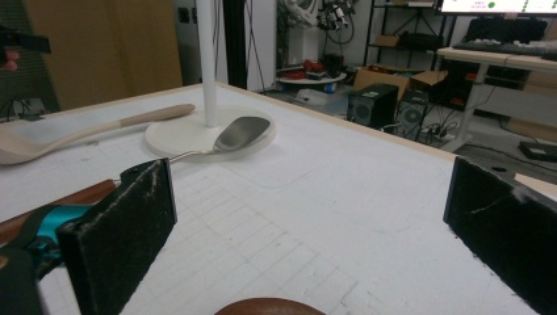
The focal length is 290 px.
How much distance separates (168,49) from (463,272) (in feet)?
6.691

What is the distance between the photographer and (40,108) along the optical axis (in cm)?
194.6

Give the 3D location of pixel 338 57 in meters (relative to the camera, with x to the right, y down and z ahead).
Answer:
(0.672, -1.133, 3.236)

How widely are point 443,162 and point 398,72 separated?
2530mm

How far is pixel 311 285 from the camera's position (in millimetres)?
219

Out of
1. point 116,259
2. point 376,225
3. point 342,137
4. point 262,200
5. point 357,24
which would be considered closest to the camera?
point 116,259

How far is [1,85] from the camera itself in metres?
2.007

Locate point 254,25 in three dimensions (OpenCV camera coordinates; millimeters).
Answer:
(-207, -1096, 2375)

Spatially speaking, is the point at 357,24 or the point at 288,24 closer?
the point at 288,24

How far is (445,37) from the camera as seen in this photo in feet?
8.959

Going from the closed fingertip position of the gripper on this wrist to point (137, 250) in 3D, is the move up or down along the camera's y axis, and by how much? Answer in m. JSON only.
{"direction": "down", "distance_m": 0.017}

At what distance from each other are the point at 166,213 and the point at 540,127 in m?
2.644

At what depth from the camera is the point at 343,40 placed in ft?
11.139

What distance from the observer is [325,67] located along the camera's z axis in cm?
309.9

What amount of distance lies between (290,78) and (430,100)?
4.384 feet

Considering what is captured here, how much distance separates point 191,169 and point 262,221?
13.7 centimetres

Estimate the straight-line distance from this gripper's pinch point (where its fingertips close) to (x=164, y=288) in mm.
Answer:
169

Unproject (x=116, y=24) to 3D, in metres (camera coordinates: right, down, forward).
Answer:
(-0.941, -0.768, 1.639)

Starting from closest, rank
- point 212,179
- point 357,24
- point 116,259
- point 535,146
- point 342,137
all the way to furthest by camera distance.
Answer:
point 116,259
point 212,179
point 342,137
point 535,146
point 357,24

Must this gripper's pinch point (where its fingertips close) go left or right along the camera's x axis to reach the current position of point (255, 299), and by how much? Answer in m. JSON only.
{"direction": "left", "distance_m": 0.025}

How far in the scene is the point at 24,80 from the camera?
2.130m

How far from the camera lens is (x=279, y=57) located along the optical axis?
3.107 m

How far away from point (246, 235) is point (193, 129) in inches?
9.86

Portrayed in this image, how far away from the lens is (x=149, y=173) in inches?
3.10

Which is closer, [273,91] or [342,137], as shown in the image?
[342,137]

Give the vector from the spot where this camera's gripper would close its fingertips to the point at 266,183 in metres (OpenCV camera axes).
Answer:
(-0.024, 0.025, 0.231)

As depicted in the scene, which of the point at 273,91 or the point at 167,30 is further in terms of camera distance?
the point at 273,91
